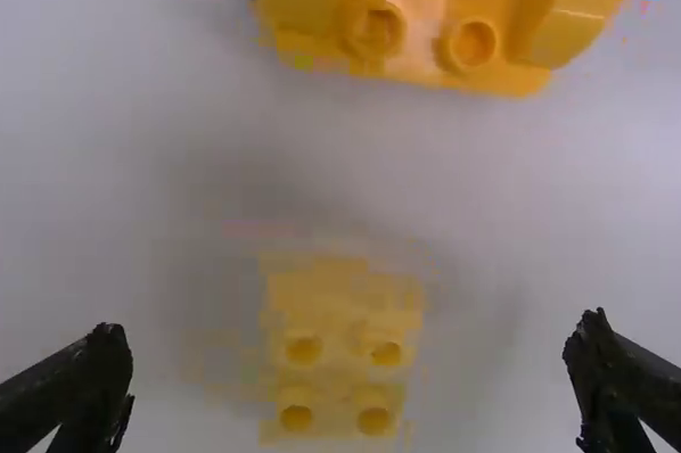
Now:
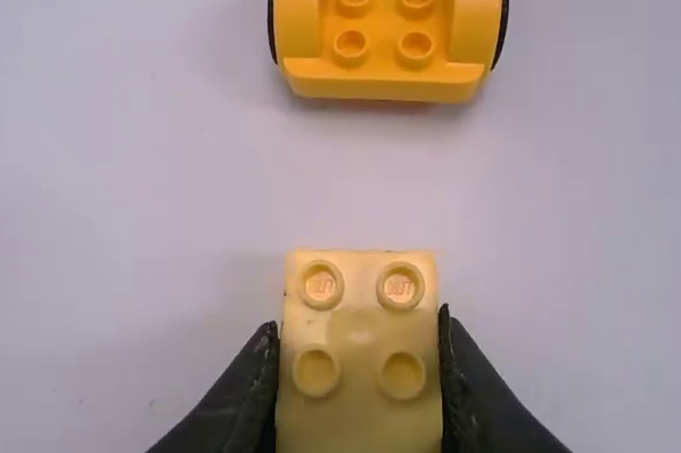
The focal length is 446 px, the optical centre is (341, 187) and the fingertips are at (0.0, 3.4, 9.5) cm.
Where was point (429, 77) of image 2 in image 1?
[476, 82]
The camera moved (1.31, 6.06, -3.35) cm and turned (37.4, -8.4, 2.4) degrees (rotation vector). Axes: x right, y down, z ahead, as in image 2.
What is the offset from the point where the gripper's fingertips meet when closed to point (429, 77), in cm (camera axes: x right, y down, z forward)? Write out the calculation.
Same point in image 1: (476, 82)
Lens distortion: small
With the camera's turn undone = (476, 82) rotated by (-37.4, 8.4, -2.4) degrees = (566, 382)
Disparity in y = 382 - 77 = 305 px
Pixels from centre = 382 - 187 = 195 px
Depth = (focal length * move down - pixels from centre * move ahead) / disparity = (446 * 6.06 - 195 * (-3.35)) / 305 = (2702.76 - (-653.25)) / 305 = 3356.01 / 305 = 11.0 cm
Right of the camera = (x - centre x) * depth / focal length = (429 - 341) * 11.0 / 446 = 2.2 cm
Down from the camera = (y - centre y) * depth / focal length = (77 - 187) * 11.0 / 446 = -2.7 cm
Offset = (right, down, depth) - fingertips = (2.2, -2.7, 11.0) - (0.0, 3.4, 9.5) = (2.2, -6.1, 1.5) cm
Is that point where the fingertips would close? no
